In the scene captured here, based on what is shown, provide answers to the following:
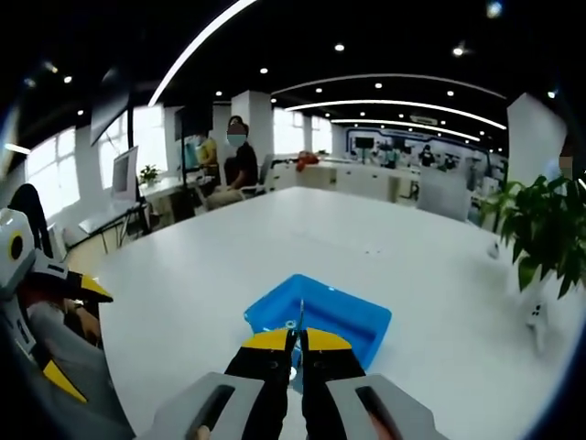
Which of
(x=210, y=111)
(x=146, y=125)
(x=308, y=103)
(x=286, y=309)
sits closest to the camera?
(x=286, y=309)

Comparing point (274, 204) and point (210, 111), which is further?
point (210, 111)

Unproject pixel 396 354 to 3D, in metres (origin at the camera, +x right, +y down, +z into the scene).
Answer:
(0.143, 0.170, 0.210)

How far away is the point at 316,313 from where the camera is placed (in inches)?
11.55

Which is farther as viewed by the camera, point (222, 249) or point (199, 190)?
point (199, 190)

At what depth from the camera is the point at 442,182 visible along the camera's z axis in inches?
45.58

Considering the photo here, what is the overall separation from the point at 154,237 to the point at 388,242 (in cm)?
78.7

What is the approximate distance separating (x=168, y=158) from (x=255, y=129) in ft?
7.140

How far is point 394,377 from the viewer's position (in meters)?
0.176

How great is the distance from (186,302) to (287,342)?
31.1 centimetres

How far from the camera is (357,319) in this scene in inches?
10.11

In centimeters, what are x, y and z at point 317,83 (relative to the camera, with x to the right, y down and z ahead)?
(46.6, -326.1, 324.6)

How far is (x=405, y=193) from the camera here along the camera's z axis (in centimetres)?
393.5

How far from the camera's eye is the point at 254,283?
37.0 cm

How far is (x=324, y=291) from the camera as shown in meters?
0.285

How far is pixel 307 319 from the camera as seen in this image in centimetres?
28.4

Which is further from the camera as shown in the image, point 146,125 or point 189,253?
point 146,125

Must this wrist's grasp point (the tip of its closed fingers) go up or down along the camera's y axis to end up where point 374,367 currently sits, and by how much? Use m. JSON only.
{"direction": "down", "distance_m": 0.114}

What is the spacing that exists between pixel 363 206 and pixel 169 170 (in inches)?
178.46

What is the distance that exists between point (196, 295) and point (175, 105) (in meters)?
5.034

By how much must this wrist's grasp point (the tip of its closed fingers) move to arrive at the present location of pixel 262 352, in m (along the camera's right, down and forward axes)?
(-0.019, -0.010, -0.053)

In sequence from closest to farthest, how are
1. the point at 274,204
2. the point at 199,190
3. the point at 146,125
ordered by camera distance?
the point at 274,204
the point at 199,190
the point at 146,125

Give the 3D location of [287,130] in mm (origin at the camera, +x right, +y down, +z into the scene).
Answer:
(-231, -3082, 5165)

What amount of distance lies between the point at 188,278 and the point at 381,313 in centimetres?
38.6

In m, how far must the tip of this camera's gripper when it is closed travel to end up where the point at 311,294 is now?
0.179

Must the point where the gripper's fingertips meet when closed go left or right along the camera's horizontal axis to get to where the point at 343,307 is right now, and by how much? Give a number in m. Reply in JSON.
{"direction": "right", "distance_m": 0.068}

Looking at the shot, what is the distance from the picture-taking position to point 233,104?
3493 millimetres
